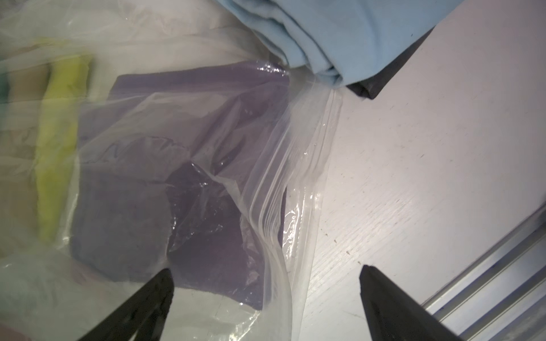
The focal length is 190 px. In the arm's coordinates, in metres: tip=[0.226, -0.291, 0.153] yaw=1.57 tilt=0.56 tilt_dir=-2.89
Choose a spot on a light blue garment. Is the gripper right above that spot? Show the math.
Light blue garment: pixel (380, 24)
Where the gripper would land: (288, 220)
Gap right in the image ≈ 0.085 m
Gap up in the image ≈ 0.169 m
Image right, in the arm's axes = (cos(yaw), sin(yaw)) = (cos(1.57), sin(1.57)) = (0.001, 1.000)
Image up, in the arm's axes = (-sin(yaw), cos(yaw)) = (-1.000, 0.001)
Move = gap right · image right + gap up · image up = 0.085 · (0.001, 1.000) + 0.169 · (-1.000, 0.001) = (-0.169, 0.085) m
Target = tip + move = (0.226, -0.291) + (-0.169, 0.085) = (0.057, -0.206) m
Length of the move = √((-0.169)² + 0.085²) = 0.189 m
Lined up (within 0.02 m)? 0.189 ≥ 0.02, so no
